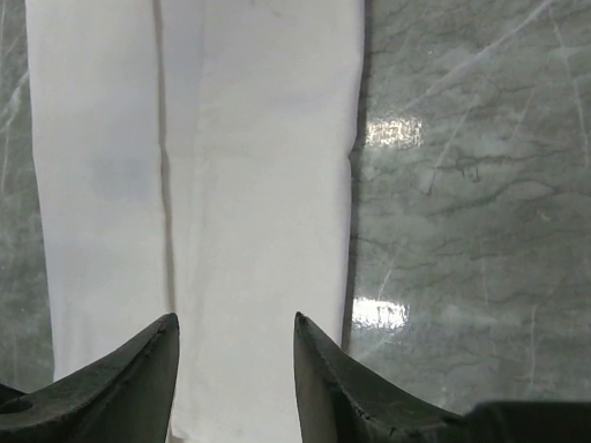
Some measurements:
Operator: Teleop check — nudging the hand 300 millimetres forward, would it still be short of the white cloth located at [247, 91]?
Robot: no
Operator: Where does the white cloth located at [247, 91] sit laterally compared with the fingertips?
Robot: right by 2 millimetres
